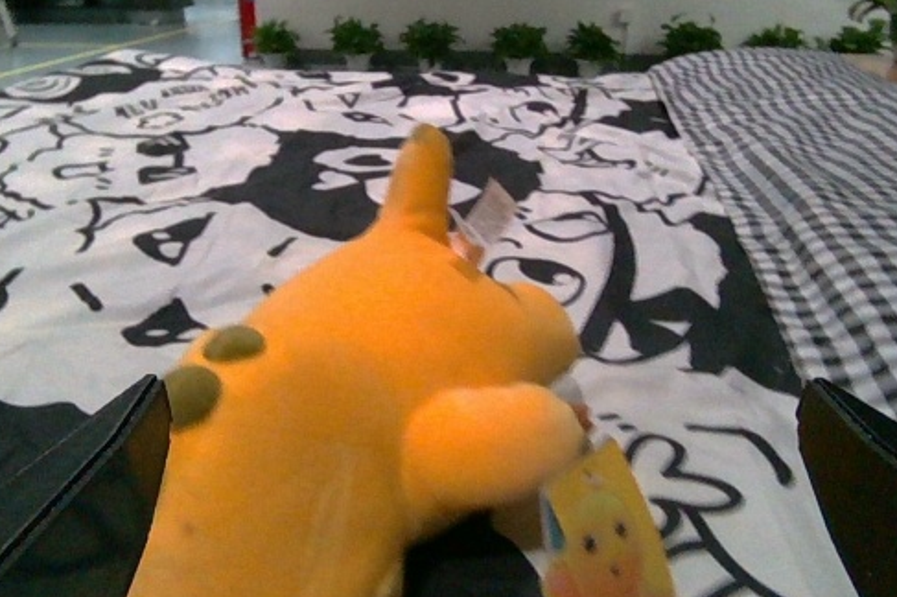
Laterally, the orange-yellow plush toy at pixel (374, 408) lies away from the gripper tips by 24 mm left.
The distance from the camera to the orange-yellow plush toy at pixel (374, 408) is 259 mm.
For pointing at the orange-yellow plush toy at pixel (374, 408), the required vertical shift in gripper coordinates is down.
